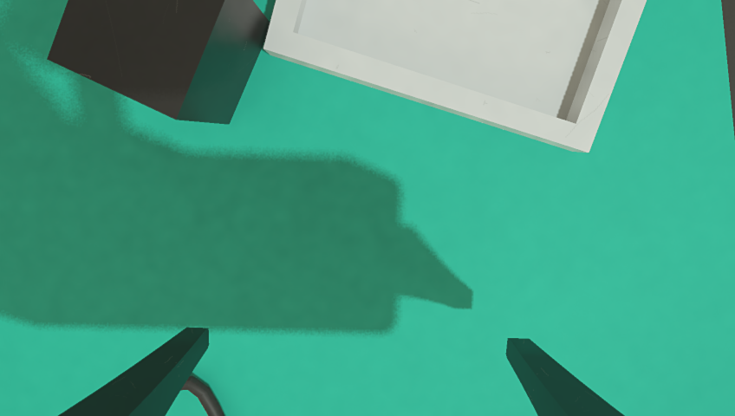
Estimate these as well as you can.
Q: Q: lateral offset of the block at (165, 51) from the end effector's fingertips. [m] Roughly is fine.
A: 0.05 left
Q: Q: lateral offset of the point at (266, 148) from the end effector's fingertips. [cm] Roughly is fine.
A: 3 left
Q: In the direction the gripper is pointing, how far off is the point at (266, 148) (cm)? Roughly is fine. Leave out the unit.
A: 3
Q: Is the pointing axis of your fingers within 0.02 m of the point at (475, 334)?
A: no
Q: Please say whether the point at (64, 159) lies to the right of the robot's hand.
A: no
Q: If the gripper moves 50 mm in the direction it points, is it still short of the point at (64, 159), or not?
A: no
